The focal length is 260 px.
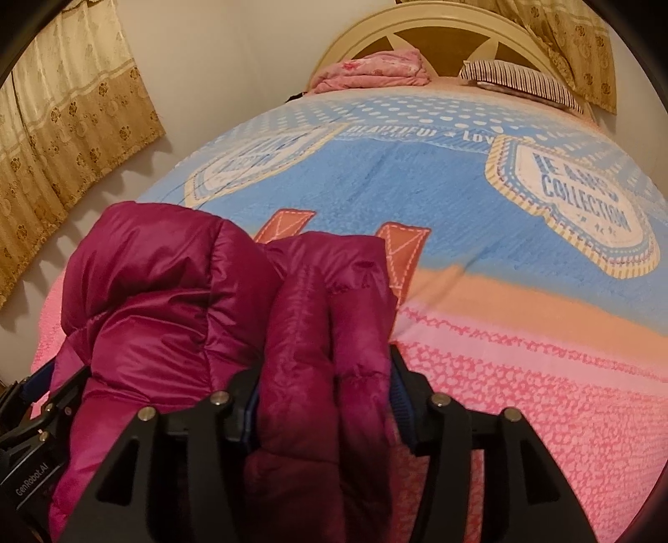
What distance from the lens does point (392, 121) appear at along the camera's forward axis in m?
0.443

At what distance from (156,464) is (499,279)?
0.213 metres

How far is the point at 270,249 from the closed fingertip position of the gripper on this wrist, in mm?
64

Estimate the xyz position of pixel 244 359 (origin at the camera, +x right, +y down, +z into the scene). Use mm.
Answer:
(-37, 34, 109)

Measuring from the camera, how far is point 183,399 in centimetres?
8.9

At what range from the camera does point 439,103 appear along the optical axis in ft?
1.740

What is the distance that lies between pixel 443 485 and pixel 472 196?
264mm

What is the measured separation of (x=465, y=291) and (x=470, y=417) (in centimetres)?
11.5

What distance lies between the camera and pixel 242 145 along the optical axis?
1.804 feet

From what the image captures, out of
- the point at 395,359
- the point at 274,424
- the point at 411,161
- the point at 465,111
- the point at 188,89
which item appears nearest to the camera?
the point at 274,424

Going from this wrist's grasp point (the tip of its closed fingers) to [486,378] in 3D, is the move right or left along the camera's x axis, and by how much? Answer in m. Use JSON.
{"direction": "right", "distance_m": 0.090}

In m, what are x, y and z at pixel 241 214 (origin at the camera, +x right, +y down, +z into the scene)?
(-0.104, -0.088, 0.295)

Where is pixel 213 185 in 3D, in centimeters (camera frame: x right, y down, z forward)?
(-19.9, -17.7, 40.0)

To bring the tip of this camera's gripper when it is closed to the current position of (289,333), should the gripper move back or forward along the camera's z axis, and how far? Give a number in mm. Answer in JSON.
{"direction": "back", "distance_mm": 36}

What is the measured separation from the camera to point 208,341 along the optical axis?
10.6 centimetres

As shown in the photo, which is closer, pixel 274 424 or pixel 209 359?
pixel 274 424

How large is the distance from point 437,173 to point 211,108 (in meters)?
1.823

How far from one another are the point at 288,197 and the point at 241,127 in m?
0.765

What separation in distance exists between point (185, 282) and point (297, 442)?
0.084 meters

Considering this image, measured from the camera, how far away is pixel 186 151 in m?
1.345

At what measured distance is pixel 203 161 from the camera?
56.1 cm

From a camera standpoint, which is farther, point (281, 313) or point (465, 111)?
point (465, 111)

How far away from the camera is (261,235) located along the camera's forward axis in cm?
25.5

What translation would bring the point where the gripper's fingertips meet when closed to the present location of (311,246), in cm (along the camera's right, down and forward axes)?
(-0.9, -5.7, 0.4)

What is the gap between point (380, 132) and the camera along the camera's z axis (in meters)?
0.396

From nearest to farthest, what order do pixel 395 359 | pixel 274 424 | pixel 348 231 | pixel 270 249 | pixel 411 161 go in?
pixel 274 424 < pixel 395 359 < pixel 270 249 < pixel 348 231 < pixel 411 161
